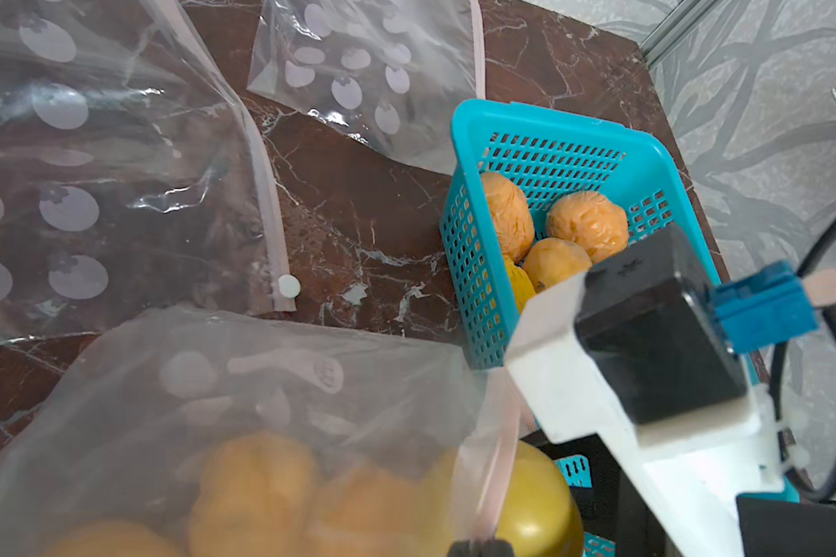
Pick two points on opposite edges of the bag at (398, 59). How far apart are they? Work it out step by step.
Actual size ≈ 22.2 cm
Edge pixels: (264, 5), (483, 93)
Apparent size = √((483 − 264)² + (93 − 5)²) = 236 px
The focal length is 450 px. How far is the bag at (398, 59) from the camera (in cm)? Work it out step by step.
Distance = focal length × actual size / apparent size = 450 × 22.2 / 236 = 42.3 cm
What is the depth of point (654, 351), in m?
0.087
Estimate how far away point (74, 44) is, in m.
0.280
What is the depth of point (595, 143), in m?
0.406
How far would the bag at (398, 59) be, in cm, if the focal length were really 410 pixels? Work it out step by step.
Distance = focal length × actual size / apparent size = 410 × 22.2 / 236 = 38.6 cm
